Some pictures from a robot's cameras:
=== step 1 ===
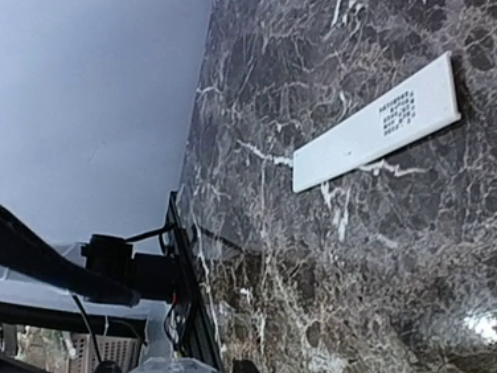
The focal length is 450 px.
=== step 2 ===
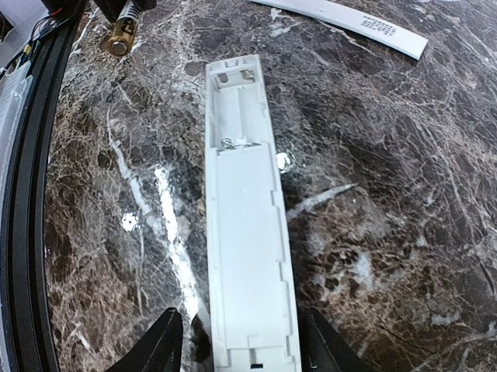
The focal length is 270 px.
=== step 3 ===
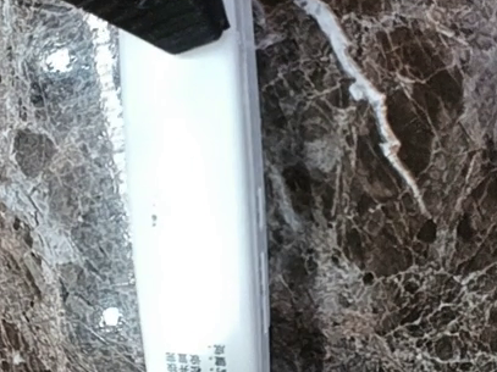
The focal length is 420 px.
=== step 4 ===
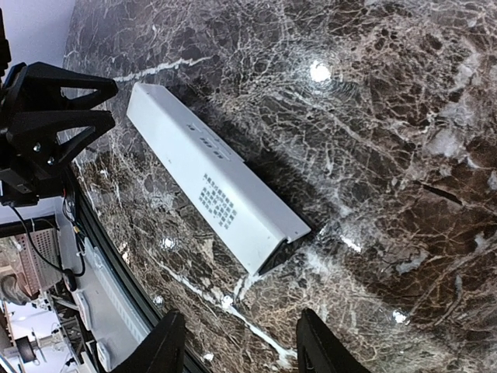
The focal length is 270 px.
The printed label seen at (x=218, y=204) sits 126 millimetres from the camera.
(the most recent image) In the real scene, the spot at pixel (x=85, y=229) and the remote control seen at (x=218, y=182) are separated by 395 millimetres, point to point.
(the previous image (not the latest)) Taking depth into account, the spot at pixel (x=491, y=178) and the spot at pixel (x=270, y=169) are 62 millimetres apart.
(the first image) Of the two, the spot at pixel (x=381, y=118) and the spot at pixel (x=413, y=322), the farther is the spot at pixel (x=381, y=118).
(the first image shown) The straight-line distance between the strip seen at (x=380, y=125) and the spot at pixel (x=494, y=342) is 113 millimetres.
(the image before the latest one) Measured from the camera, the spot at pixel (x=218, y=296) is 89 millimetres away.
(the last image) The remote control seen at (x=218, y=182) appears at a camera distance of 124 millimetres.
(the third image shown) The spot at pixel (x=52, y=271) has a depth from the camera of 125 millimetres.
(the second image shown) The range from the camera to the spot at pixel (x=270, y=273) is 85 millimetres.
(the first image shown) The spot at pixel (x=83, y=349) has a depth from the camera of 848 millimetres.
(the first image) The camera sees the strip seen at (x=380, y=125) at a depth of 209 millimetres.
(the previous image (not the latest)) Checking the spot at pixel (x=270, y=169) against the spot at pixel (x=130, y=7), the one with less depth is the spot at pixel (x=130, y=7).
